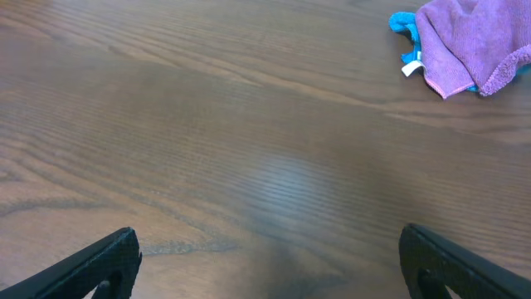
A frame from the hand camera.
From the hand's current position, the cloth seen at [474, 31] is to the right.
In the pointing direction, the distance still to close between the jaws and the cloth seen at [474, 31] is 27.1 cm.
